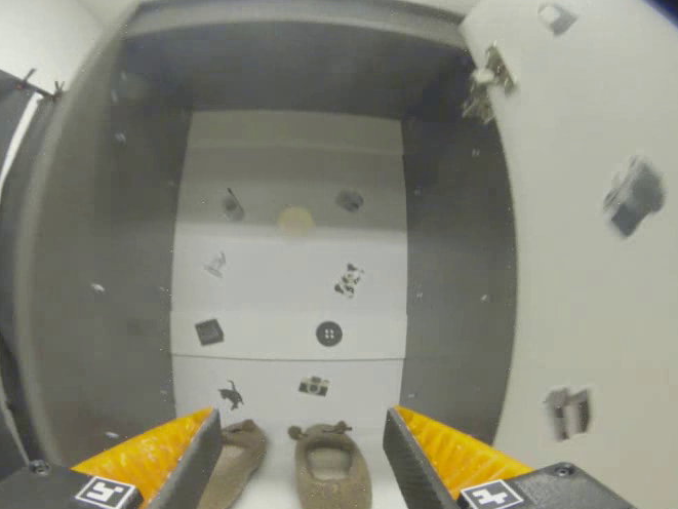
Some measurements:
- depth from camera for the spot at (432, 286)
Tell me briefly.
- The range from the camera to the spot at (432, 286) is 39.3 centimeters.
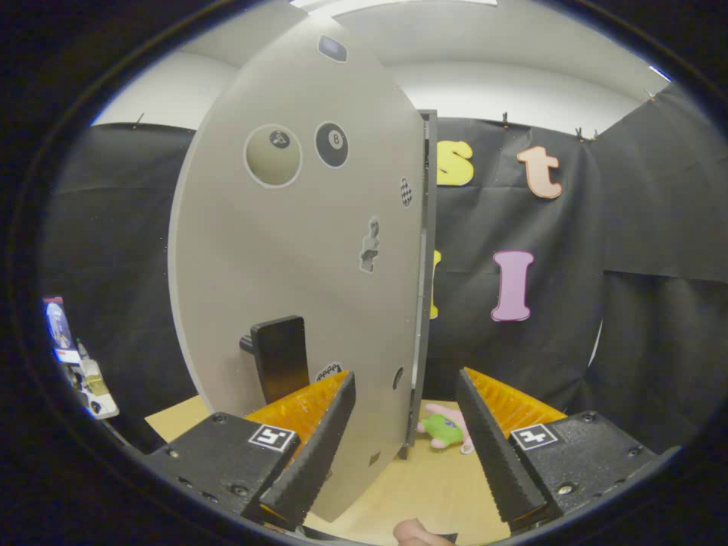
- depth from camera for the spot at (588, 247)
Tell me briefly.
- The range from the camera to the spot at (588, 247) is 64.7 centimeters.
